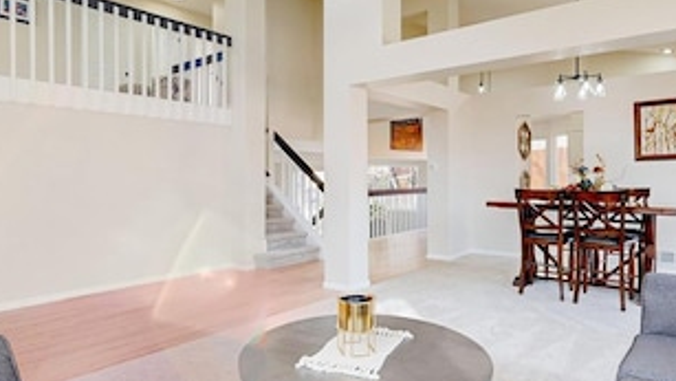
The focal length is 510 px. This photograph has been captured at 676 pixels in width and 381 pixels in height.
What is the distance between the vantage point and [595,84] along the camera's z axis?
532 centimetres

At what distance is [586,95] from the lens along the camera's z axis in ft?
18.4

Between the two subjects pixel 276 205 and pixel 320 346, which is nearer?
pixel 320 346

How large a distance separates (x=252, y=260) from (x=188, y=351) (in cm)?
266

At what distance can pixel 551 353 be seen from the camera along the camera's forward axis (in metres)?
3.00

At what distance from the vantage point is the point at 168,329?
3.50m

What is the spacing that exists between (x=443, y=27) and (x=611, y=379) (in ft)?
16.3

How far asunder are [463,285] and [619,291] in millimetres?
1297

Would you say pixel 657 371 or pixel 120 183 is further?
pixel 120 183

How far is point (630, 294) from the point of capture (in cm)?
446

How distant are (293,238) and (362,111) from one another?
2226 mm

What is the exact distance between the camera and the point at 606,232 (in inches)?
170

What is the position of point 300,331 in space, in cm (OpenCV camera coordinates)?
(-16, 59, 215)

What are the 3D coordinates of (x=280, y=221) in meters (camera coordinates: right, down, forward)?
(-0.74, 0.39, 6.60)

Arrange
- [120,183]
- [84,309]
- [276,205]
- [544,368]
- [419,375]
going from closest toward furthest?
1. [419,375]
2. [544,368]
3. [84,309]
4. [120,183]
5. [276,205]

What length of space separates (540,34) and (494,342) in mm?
2135

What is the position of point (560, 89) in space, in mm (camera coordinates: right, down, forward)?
(2407, -1102, 5495)

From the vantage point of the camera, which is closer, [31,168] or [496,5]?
[31,168]

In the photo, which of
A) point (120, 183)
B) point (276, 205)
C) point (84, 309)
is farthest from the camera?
point (276, 205)

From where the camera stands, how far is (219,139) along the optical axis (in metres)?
5.67

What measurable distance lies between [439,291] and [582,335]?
142 cm

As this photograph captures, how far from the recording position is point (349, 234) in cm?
478

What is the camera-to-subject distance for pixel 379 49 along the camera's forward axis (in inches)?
178
